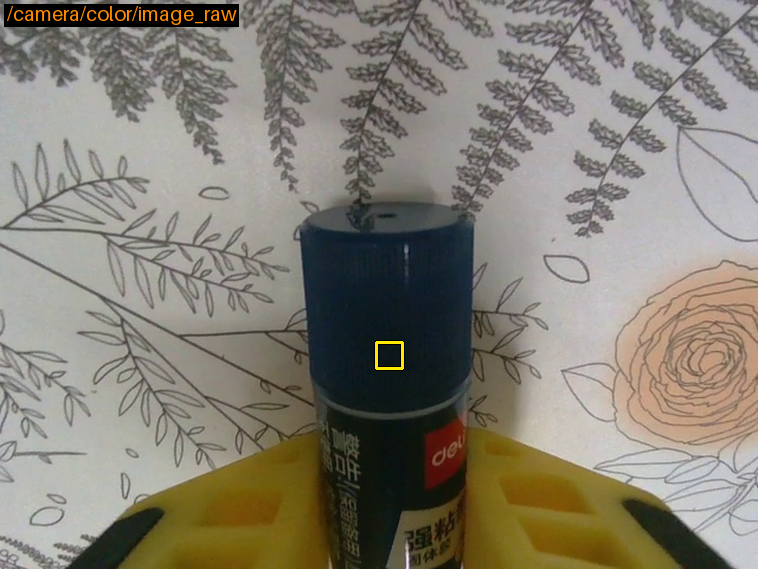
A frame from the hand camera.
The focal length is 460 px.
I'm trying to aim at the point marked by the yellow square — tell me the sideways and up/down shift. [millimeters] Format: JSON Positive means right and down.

{"right_mm": -1, "down_mm": -35}

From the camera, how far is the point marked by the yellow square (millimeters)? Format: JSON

{"value_mm": 64}

